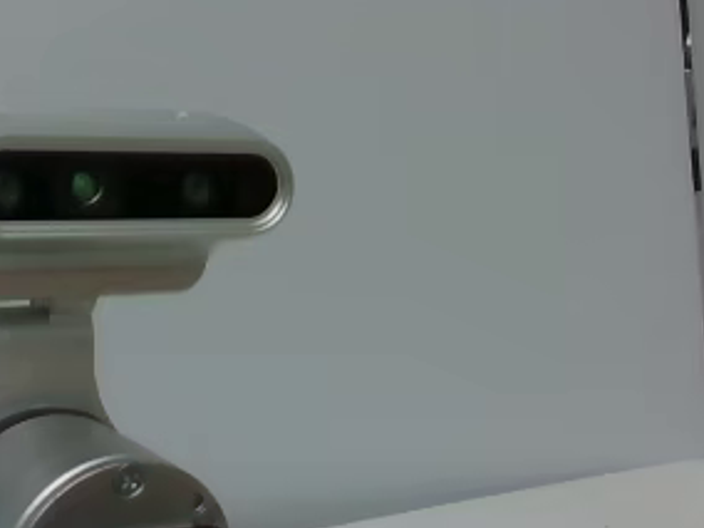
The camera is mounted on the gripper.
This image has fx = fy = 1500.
Question: distance from camera to the surface at column 425, row 63? Roughly is fine.
Answer: 835 millimetres

Question: Depth to the surface at column 239, row 363, please. Roughly is fine.
Answer: 844 millimetres

Question: distance the surface at column 345, row 226 and the surface at column 437, row 117
Roughly is fine.
Answer: 80 millimetres

